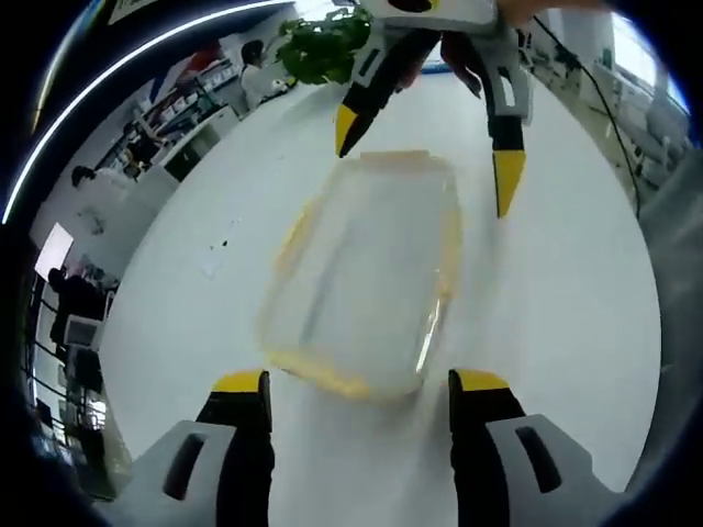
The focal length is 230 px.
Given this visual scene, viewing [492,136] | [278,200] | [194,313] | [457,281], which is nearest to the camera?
[492,136]

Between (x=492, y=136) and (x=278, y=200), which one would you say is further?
(x=278, y=200)

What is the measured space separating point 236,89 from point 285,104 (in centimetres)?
100.4

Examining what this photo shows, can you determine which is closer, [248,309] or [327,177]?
[248,309]

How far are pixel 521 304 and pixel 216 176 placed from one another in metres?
0.674

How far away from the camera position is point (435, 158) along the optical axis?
26.7cm

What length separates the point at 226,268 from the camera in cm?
28.3

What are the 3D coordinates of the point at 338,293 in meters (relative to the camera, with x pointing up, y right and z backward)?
(-0.027, -0.018, -0.208)

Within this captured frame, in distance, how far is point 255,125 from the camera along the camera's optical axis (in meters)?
0.656

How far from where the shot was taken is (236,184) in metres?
0.415

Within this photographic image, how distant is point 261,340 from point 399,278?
0.146 metres

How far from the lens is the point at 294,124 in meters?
0.499

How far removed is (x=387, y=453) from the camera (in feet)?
0.422

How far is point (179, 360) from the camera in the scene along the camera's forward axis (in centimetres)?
23.0

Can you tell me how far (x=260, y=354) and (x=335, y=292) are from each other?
0.321ft

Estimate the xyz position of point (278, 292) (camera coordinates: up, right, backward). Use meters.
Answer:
(-0.030, -0.084, -0.233)

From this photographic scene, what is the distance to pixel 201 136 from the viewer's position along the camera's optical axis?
2032mm
